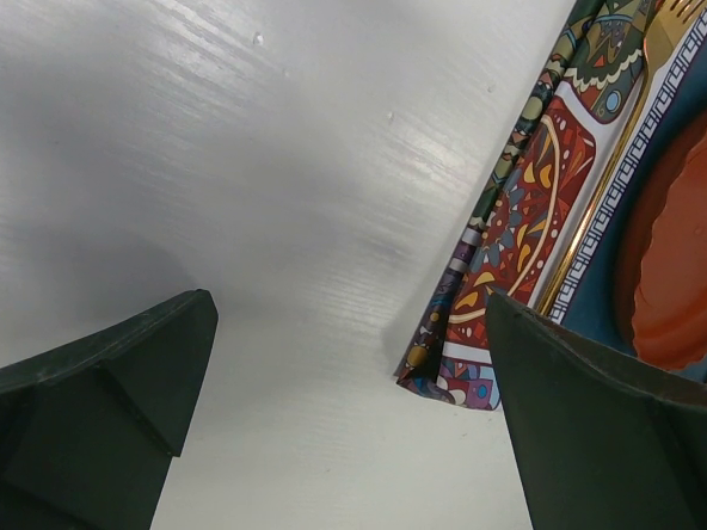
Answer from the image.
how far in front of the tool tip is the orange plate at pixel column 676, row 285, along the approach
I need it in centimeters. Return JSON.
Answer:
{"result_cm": 8.4}
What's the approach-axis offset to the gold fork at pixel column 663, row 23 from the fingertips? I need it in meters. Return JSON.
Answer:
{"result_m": 0.124}
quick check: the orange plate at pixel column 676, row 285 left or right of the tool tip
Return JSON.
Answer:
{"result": "right"}
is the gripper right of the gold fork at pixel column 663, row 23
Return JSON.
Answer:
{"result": false}
